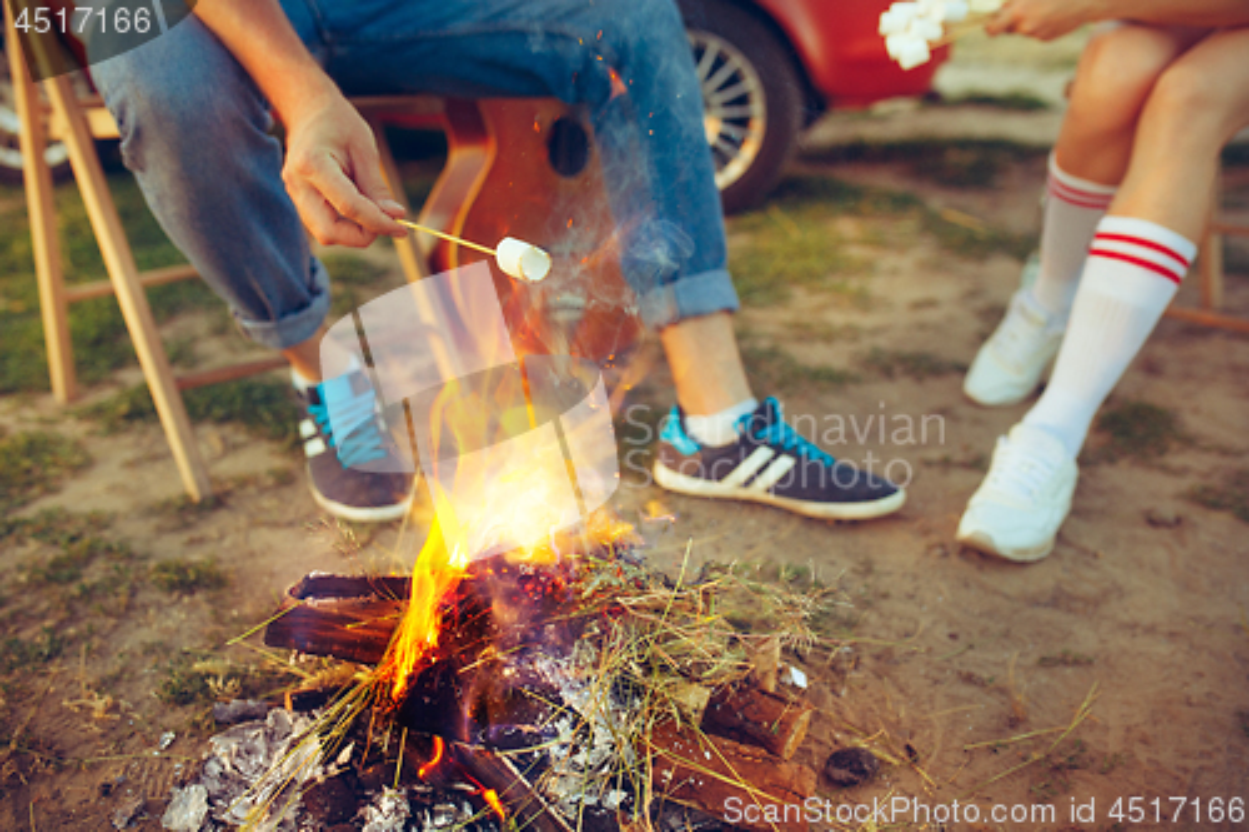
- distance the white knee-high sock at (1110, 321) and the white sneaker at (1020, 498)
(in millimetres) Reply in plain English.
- Approximately 235 mm.
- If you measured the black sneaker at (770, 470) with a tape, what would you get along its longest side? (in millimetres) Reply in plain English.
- It's about 307 mm long.
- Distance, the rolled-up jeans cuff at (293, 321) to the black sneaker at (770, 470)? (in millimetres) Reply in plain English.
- They're about 605 mm apart.
